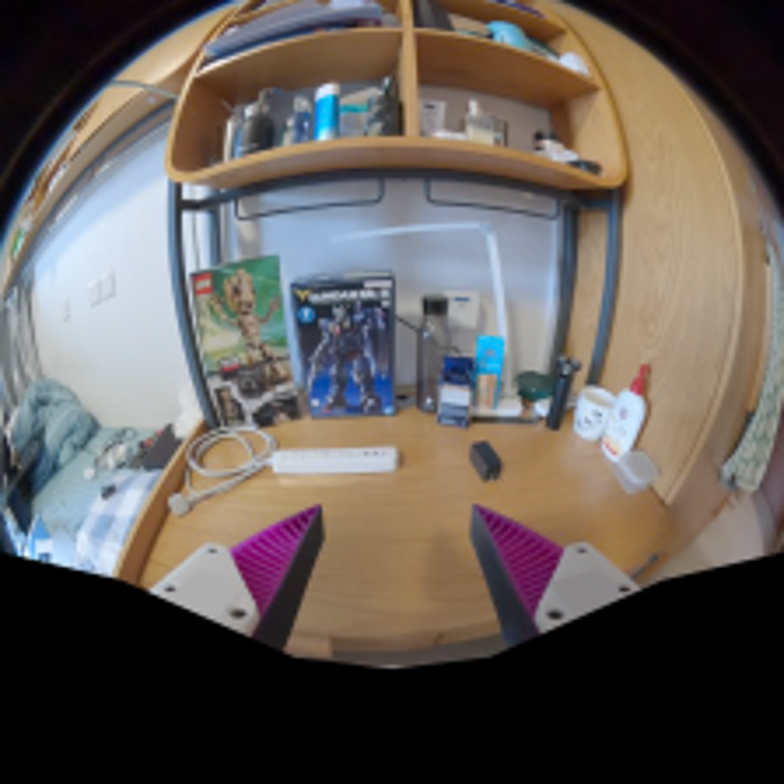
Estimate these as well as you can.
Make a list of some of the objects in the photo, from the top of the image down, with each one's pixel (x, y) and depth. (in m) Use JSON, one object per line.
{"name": "Gundam model kit box", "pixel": [236, 306], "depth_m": 0.537}
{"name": "Gundam model kit box", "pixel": [344, 323], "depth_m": 0.564}
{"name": "transparent water bottle", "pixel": [435, 330], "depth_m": 0.602}
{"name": "white desk lamp", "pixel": [509, 407], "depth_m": 0.657}
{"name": "white bottle", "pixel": [628, 418], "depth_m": 0.450}
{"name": "black power adapter", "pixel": [481, 456], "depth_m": 0.495}
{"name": "white power strip", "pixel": [337, 460], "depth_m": 0.514}
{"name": "clear plastic cup", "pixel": [635, 470], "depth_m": 0.413}

